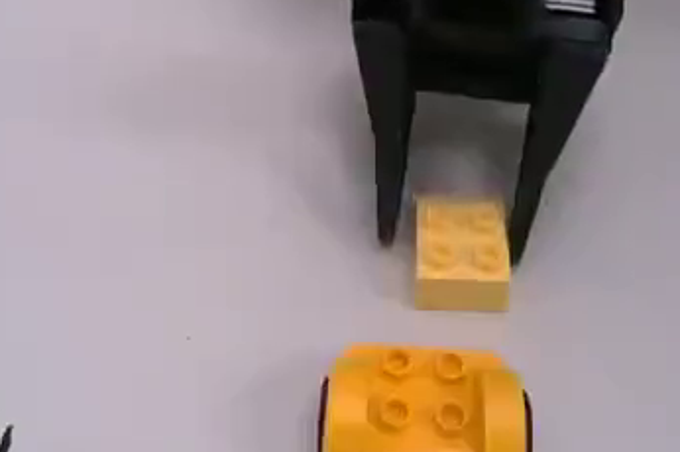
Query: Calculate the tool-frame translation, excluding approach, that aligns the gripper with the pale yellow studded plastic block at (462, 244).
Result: Right: 3.3 cm, down: 8.6 cm.
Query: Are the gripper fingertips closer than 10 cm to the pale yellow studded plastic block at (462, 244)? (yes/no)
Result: No.
